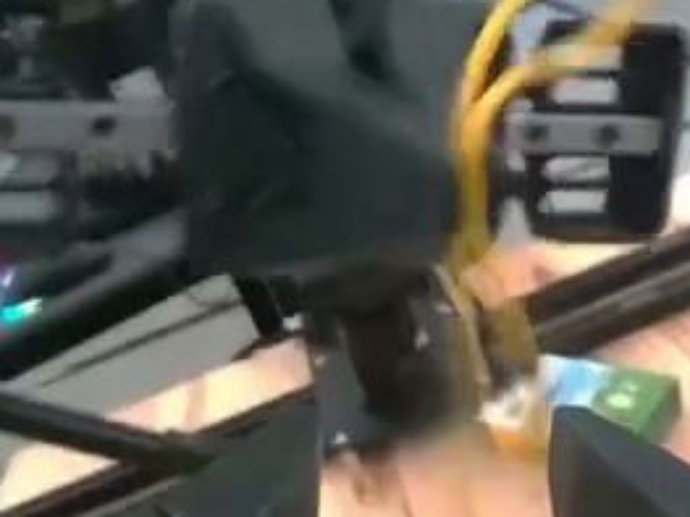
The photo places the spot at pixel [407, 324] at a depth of 0.592 m.
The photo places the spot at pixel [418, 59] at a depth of 0.174 m.
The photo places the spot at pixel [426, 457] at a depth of 0.568 m.
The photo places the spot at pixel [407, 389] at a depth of 0.610 m.
